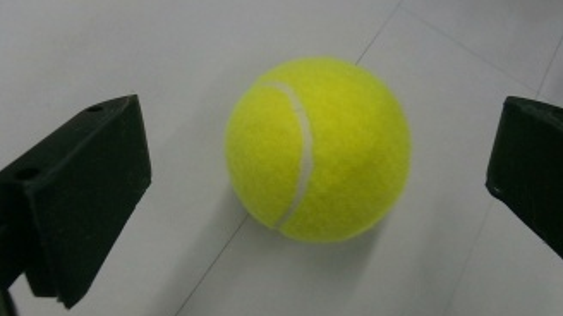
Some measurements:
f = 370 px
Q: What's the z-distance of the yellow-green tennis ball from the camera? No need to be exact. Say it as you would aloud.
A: One hundred seven millimetres
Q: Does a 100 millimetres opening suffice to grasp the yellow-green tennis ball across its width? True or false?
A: True
